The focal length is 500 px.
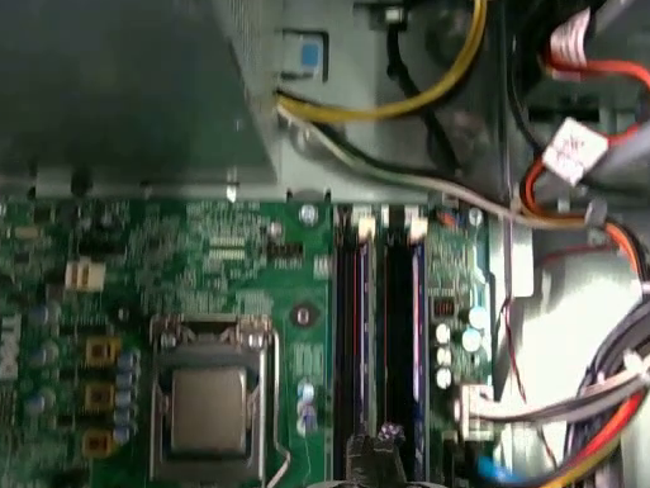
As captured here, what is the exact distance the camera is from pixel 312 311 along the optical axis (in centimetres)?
21.3

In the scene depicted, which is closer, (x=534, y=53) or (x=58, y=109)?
(x=58, y=109)

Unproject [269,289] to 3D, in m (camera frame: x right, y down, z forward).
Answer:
(-0.024, 0.019, 0.214)

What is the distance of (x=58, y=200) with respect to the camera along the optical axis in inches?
8.60

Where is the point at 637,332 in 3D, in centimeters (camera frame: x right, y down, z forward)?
(10.5, 3.0, 16.3)

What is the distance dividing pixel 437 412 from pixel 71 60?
174 mm

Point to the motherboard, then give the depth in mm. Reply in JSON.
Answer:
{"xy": [53, 458], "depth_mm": 204}

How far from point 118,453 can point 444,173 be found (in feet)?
0.591

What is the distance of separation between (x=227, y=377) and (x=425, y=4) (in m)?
0.194

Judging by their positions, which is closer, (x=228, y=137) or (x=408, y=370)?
(x=228, y=137)

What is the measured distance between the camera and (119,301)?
21.3cm

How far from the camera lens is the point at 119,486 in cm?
20.2

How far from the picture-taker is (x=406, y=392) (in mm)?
199

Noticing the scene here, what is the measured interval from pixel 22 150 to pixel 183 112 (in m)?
0.079

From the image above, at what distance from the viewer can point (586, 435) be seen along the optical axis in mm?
162

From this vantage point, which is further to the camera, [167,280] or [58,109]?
[167,280]

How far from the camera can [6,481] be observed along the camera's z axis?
20.3 cm

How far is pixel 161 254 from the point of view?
21.6cm
